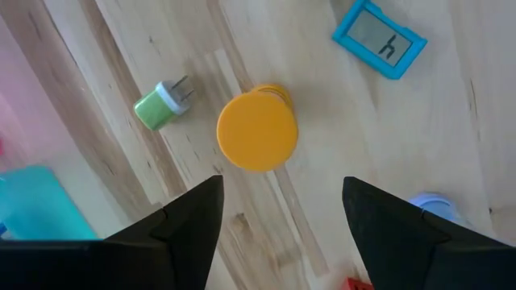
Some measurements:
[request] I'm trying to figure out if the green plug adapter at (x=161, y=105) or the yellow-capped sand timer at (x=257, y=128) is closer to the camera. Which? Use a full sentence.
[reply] Between the green plug adapter at (x=161, y=105) and the yellow-capped sand timer at (x=257, y=128), the one more in the foreground is the yellow-capped sand timer.
